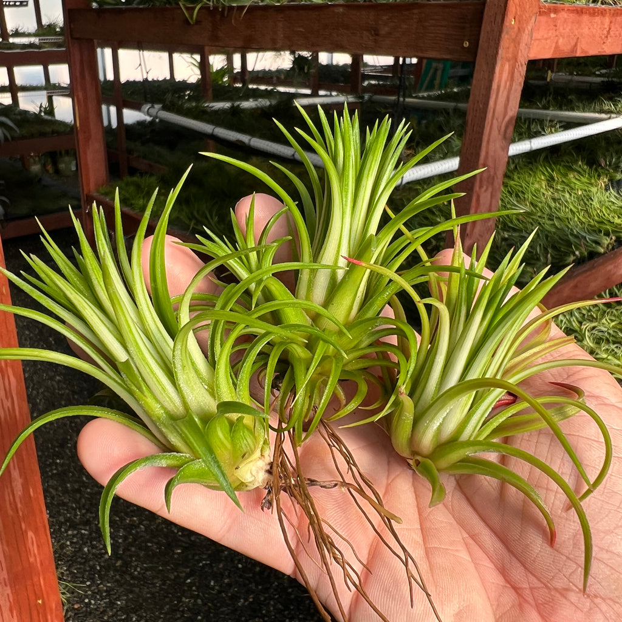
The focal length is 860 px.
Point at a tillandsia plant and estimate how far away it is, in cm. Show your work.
Location: (326, 268)
Edge pixels: (299, 443), (356, 114)
Size in the image = sqrt((356 - 299)^2 + (443 - 114)^2) = 334 px
Actual size ≈ 9.4 cm
Depth = focal length * actual size / size in the image = 860 * 9.4 / 334 = 24.2 cm
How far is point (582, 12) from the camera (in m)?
0.296
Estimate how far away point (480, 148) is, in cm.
28.9
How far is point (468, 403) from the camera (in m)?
0.229
